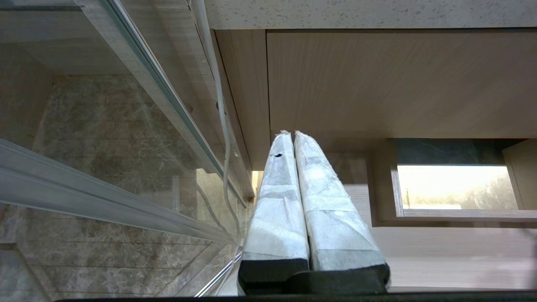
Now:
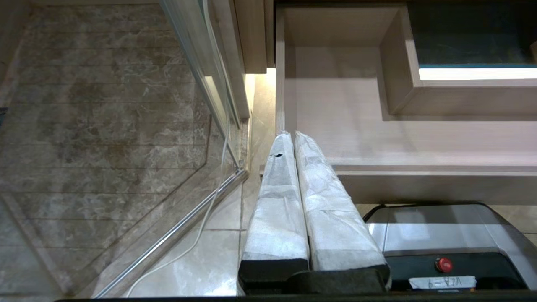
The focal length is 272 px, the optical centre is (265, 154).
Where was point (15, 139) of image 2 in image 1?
[43, 213]
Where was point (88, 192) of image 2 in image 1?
[110, 266]
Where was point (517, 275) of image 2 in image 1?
out of view
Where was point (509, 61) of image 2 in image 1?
[484, 165]
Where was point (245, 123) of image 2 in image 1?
[251, 200]
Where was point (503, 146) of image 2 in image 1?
[476, 252]
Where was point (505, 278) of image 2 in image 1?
out of view
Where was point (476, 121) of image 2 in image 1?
[454, 227]
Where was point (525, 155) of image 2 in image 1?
[494, 261]
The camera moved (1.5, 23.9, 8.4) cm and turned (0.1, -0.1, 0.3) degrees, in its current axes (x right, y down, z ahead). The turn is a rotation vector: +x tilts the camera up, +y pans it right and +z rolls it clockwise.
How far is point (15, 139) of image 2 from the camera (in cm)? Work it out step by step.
In image 1: (43, 213)
Lens distortion: small
Without the rotation = (43, 213) rotated by (-0.1, 0.1, -0.3) degrees = (44, 215)
Parallax in y = 215 − 139 = 76 px
Pixels from centre = 215 − 154 = 61 px
Depth = (focal length × move down − pixels from centre × move ahead) / parallax = (272 × 23.9 − 61 × 8.4) / 76 = (6500.8 − 512.4) / 76 = 5988.4 / 76 = 78.8 cm
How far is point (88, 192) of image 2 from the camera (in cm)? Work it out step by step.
In image 1: (110, 266)
Lens distortion: small
Without the rotation = (110, 266) rotated by (-0.1, 0.1, -0.3) degrees = (111, 267)
Parallax in y = 267 − 192 = 75 px
Pixels from centre = 267 − 154 = 113 px
Depth = (focal length × move down − pixels from centre × move ahead) / parallax = (272 × 23.9 − 113 × 8.4) / 75 = (6500.8 − 949.2) / 75 = 5551.6 / 75 = 74.0 cm
